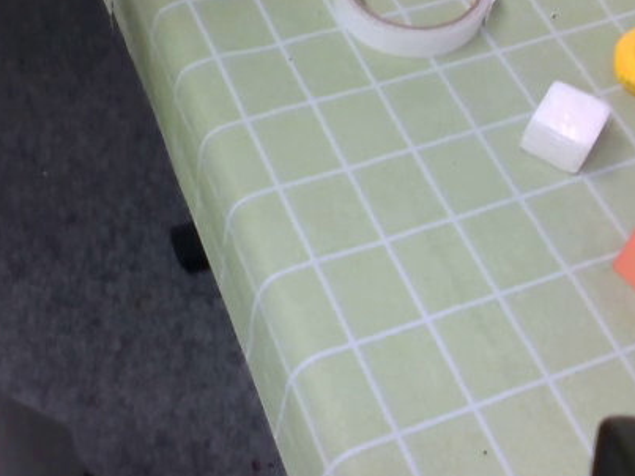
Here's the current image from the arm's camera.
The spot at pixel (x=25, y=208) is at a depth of 1273 millimeters.
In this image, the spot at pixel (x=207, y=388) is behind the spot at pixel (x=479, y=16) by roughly 595 millimeters.
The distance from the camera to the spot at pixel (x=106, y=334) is 1188 millimeters.
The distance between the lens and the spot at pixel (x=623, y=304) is 492 millimeters.
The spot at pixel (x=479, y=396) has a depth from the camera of 459 millimeters.
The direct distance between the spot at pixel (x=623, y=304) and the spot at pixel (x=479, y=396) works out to 93 millimeters.
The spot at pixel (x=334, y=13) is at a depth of 578 millimeters.
